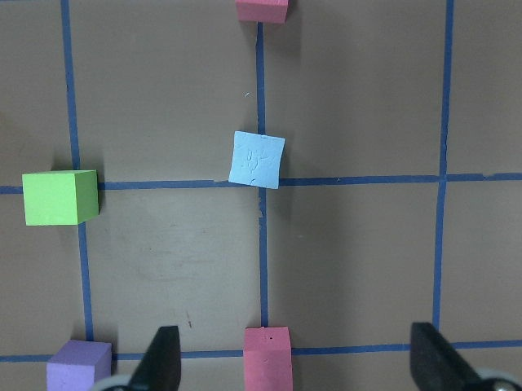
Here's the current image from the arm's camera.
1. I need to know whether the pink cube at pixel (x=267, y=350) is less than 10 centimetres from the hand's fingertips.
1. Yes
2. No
2
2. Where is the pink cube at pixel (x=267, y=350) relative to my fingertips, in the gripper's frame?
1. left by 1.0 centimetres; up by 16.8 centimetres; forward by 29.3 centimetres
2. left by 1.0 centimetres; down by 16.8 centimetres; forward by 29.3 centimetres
2
